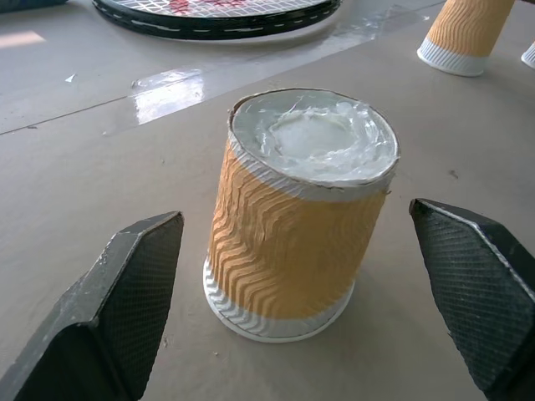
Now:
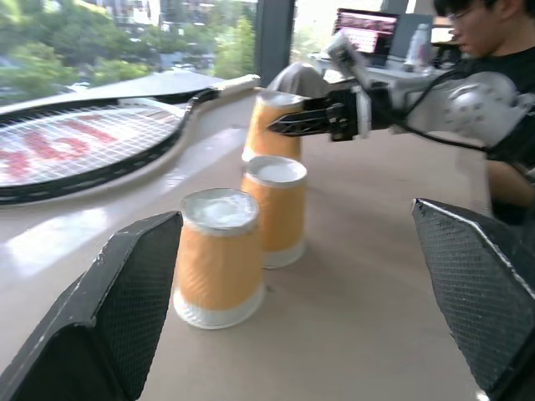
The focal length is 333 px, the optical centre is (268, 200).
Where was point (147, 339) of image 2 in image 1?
on the gripper
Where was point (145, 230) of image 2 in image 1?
on the gripper
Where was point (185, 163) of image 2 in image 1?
[346, 33]
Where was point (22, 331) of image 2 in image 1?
[197, 145]
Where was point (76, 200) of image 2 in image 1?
[234, 46]
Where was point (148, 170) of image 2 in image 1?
[305, 33]
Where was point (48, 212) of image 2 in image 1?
[208, 52]
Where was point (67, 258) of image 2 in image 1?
[231, 94]
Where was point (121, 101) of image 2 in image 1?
out of view
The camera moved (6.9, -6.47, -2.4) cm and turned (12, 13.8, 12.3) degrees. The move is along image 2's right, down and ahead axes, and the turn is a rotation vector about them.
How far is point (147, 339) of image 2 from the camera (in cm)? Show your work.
Match in image 1: it moves with the camera, so can't triangulate
Depth by eye ≈ 7.2 cm
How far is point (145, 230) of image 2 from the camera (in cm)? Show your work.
Match in image 1: it moves with the camera, so can't triangulate
Depth by eye ≈ 7.4 cm
